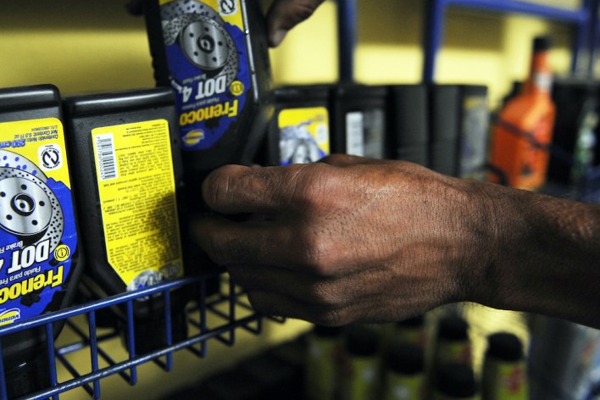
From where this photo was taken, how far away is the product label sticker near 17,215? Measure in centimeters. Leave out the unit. 25.8
